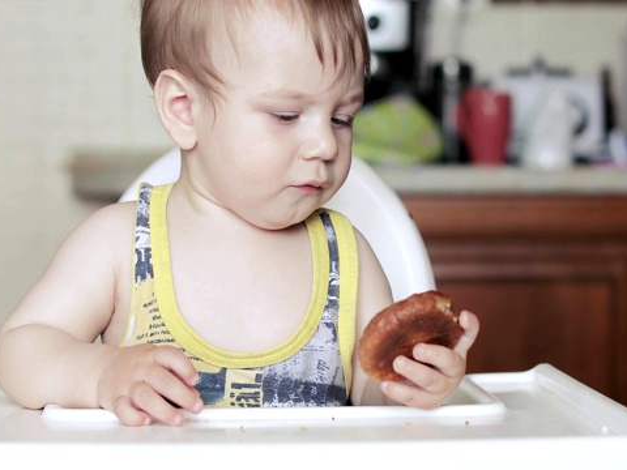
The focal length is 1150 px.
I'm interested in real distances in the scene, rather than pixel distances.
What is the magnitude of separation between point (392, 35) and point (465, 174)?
44cm

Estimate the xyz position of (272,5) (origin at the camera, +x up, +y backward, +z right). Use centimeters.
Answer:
(19, -96, -3)

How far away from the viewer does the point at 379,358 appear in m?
0.84

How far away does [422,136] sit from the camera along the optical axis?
7.64 ft

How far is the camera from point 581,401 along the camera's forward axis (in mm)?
902

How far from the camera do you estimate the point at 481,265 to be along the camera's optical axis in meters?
2.22

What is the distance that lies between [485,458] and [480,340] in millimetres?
1524

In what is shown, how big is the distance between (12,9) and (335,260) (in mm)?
1689

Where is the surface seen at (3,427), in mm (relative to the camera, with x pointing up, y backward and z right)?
(-137, -815, -221)

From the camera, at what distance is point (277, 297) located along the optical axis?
3.42 ft

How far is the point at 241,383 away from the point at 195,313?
0.24 ft

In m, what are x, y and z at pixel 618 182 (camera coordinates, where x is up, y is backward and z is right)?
(0.10, -2.19, 0.58)

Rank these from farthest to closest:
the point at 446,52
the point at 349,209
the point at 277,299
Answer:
the point at 446,52, the point at 349,209, the point at 277,299

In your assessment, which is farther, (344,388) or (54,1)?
(54,1)

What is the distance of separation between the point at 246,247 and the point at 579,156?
1.53m

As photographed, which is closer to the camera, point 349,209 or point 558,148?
point 349,209

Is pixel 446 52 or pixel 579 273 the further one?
pixel 446 52

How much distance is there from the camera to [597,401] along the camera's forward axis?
872 millimetres

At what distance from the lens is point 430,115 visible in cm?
247

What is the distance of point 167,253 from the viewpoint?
1027 mm

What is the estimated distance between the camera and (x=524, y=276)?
2.23 meters

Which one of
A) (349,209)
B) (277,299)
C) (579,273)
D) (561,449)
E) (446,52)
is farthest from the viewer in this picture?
(446,52)

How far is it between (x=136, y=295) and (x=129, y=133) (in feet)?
5.39
